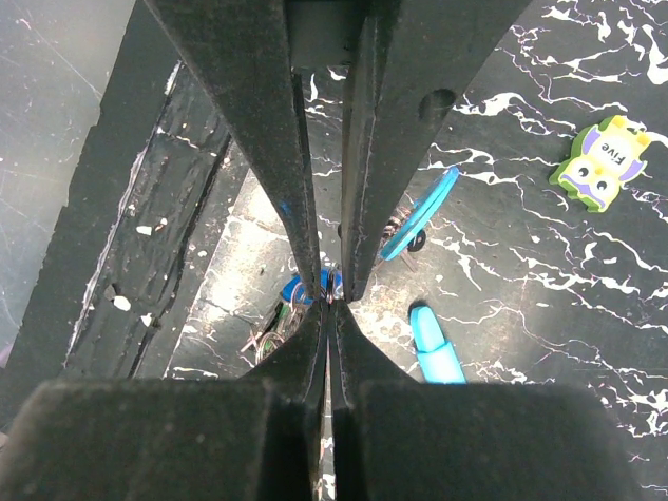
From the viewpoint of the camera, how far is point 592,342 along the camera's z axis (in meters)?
0.370

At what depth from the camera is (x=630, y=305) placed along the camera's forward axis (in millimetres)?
364

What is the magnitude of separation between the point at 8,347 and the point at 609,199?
1.882 ft

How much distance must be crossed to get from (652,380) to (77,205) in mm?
555

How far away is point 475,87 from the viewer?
1.162 feet

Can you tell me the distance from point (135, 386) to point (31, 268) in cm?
45.9

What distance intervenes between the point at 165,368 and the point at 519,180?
37.4 centimetres

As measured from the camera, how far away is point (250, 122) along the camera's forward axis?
0.279 ft

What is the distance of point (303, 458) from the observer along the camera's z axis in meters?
0.055

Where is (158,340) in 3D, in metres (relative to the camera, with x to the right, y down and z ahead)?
(-0.171, 0.087, 0.400)

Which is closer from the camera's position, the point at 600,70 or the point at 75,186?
the point at 600,70

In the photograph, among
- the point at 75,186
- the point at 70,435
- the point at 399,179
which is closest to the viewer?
the point at 70,435

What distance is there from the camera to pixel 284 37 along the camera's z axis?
6.8cm

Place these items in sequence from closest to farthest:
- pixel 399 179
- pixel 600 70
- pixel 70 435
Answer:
pixel 70 435 → pixel 399 179 → pixel 600 70

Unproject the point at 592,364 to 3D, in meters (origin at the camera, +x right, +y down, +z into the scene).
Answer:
(0.235, 0.104, 0.372)

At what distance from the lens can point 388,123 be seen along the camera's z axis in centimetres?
8.7

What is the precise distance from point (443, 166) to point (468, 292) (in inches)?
4.53

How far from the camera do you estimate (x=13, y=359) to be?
409 millimetres

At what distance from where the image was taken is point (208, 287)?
1.275 feet

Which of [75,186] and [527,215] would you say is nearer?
[527,215]

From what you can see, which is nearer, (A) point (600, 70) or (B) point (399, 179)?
(B) point (399, 179)

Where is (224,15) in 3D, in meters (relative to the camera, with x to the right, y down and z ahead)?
(-0.017, -0.036, 0.063)

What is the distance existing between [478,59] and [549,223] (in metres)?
0.330
